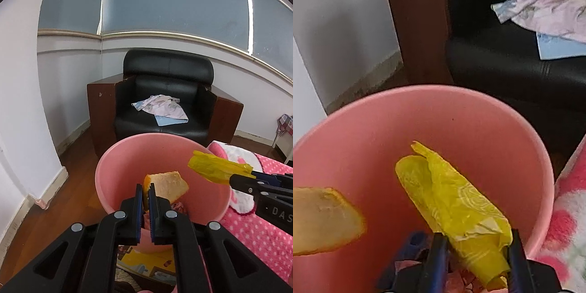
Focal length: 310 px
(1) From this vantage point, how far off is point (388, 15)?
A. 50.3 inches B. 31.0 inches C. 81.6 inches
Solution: A.
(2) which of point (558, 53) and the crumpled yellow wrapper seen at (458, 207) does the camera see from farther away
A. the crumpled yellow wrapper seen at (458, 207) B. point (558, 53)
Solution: B.
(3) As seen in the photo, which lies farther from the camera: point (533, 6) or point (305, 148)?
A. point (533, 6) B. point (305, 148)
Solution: A.
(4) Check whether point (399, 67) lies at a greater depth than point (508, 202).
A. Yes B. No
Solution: A.
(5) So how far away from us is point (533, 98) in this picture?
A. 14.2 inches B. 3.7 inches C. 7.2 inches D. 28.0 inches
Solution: D.
